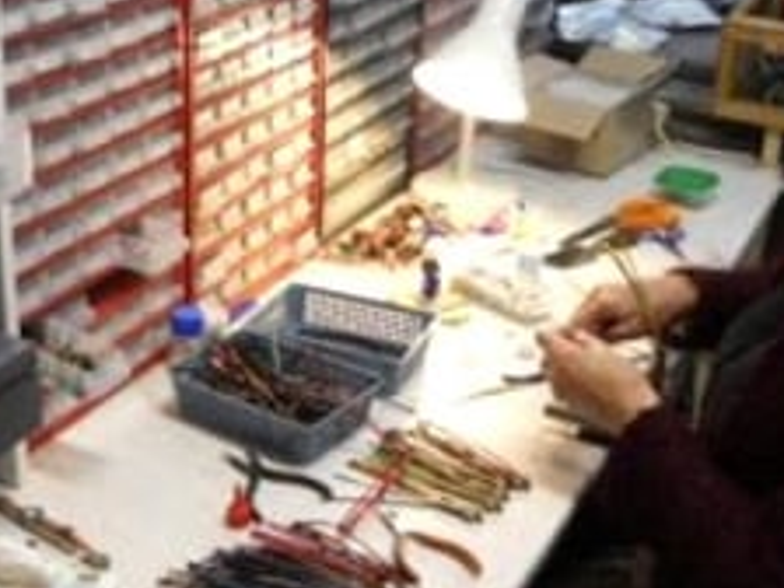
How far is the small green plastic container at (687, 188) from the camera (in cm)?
218.6
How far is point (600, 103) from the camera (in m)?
2.285
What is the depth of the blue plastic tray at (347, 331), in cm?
165.5
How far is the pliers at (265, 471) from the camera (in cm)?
138.8
